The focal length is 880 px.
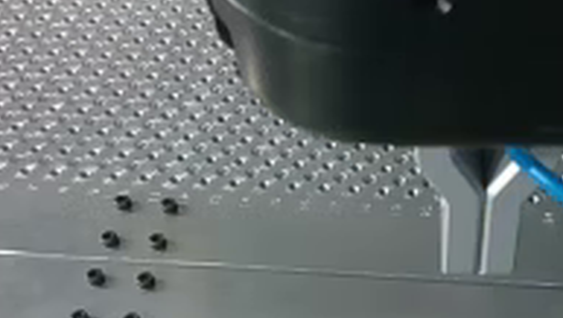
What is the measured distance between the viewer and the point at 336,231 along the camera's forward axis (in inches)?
22.21

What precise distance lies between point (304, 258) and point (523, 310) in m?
0.14

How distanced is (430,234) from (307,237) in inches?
3.06

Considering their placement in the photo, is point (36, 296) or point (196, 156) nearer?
point (36, 296)

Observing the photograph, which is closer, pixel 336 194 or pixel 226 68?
pixel 336 194

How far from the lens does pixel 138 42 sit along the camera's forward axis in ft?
2.34

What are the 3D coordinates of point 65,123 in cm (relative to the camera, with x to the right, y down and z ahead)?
(-14.9, -2.4, 65.6)

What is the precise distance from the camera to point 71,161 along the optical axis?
0.63 metres

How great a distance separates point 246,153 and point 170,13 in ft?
0.56

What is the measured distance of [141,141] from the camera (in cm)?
63.7

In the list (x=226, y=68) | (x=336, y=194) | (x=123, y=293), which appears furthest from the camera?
(x=226, y=68)

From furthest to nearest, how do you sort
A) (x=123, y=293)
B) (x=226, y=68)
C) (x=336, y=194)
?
(x=226, y=68)
(x=336, y=194)
(x=123, y=293)

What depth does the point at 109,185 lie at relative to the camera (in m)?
0.61

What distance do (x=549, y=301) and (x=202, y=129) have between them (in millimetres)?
271

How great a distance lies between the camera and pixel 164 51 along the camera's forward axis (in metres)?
0.70

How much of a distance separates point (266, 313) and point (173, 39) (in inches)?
10.71

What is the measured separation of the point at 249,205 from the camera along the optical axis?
0.59 m

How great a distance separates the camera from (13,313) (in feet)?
1.79

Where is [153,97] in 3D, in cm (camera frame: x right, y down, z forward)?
(-9.1, -4.4, 66.8)

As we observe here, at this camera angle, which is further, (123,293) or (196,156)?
(196,156)

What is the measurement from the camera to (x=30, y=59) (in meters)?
0.71

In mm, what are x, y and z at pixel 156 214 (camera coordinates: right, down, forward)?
(-80, 36, 587)

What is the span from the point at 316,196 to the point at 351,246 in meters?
0.05
